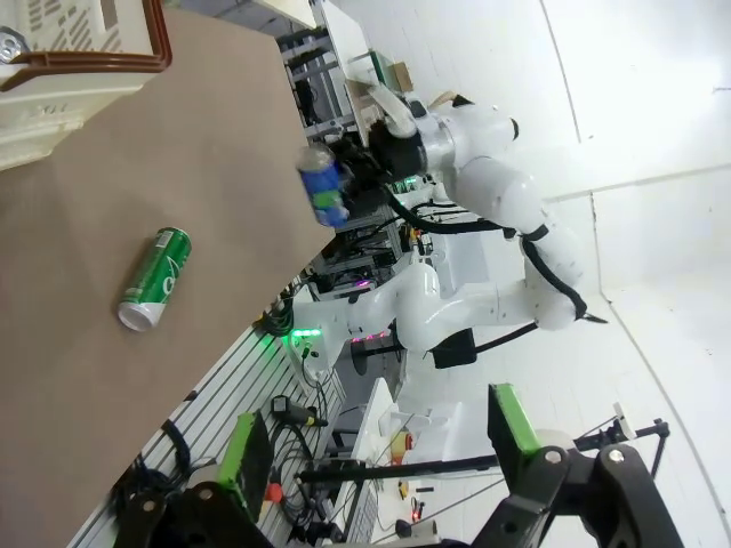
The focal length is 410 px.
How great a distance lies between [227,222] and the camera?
778 millimetres

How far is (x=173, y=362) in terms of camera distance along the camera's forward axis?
53.9 centimetres

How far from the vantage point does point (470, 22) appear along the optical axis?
338.7 cm

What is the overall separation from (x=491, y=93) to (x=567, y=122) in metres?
0.823

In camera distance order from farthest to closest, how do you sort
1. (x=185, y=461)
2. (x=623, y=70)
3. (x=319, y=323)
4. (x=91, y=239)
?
(x=623, y=70)
(x=319, y=323)
(x=185, y=461)
(x=91, y=239)

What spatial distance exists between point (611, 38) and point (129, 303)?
4.536 meters

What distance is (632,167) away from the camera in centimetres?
355.7

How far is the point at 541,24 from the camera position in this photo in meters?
3.210

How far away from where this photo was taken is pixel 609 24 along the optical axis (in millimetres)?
2990

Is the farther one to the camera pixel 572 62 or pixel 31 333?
pixel 572 62

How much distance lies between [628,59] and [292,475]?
449.3cm

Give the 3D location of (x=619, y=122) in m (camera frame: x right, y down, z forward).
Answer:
(2.655, -1.627, 3.403)

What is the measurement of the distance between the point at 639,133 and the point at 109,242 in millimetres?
4587

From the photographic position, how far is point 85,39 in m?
0.286

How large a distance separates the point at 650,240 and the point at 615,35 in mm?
2219

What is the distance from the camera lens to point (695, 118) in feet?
10.045

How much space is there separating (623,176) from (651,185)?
361 mm

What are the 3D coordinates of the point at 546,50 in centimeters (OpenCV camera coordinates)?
(184.2, -227.1, 331.9)

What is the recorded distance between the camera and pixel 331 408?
1.255m

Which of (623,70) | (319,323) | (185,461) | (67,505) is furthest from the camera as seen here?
(623,70)

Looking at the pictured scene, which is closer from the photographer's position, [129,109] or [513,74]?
[129,109]

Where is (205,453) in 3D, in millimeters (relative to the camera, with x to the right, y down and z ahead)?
(-280, 312, 678)

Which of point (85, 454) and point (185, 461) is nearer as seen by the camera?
point (85, 454)
